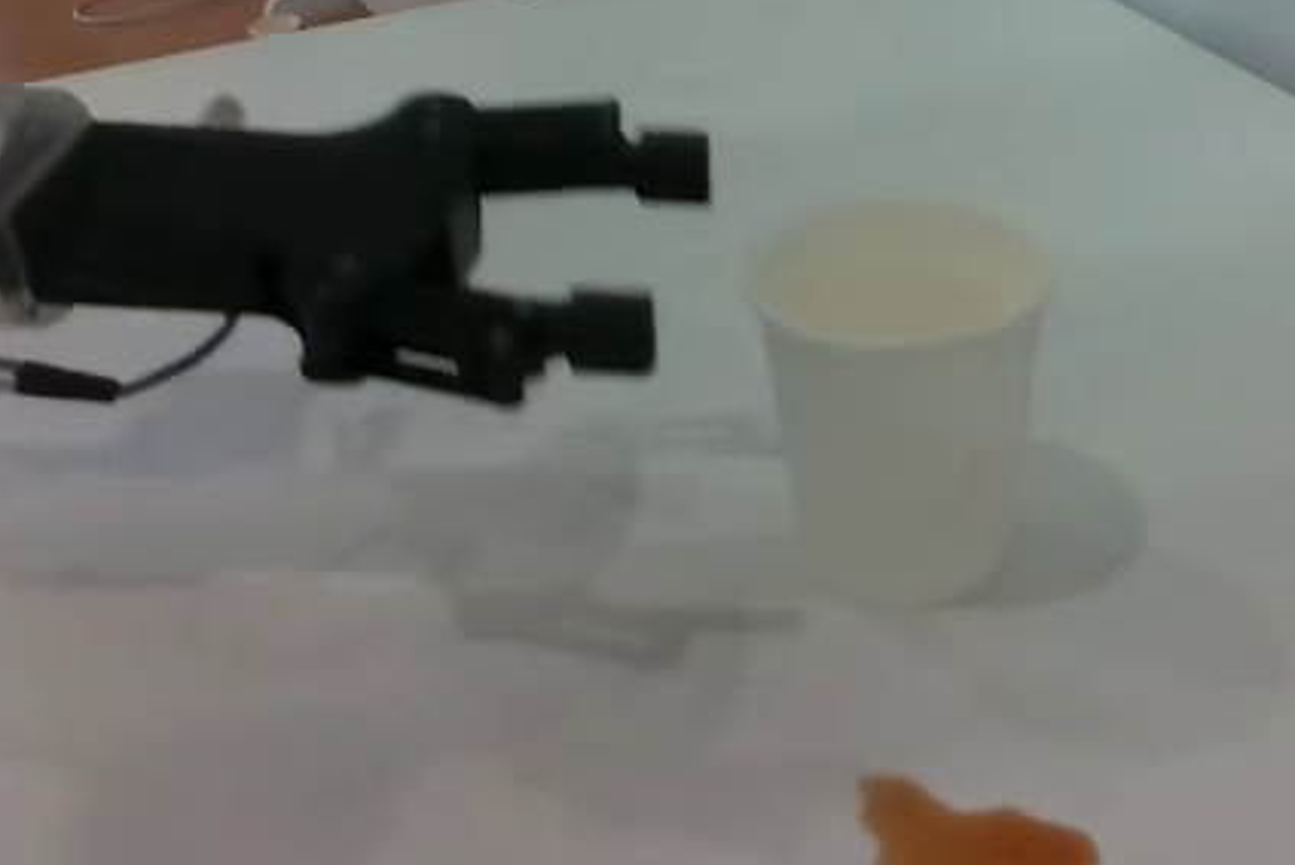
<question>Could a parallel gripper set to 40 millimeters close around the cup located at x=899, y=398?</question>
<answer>no</answer>
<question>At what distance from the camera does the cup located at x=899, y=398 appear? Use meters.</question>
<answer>~0.413 meters</answer>
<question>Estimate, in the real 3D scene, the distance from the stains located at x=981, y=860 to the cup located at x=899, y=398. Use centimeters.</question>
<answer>~9.7 centimeters</answer>
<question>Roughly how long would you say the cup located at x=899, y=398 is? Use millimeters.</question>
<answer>~100 millimeters</answer>
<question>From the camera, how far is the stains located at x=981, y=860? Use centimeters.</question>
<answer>~38.0 centimeters</answer>
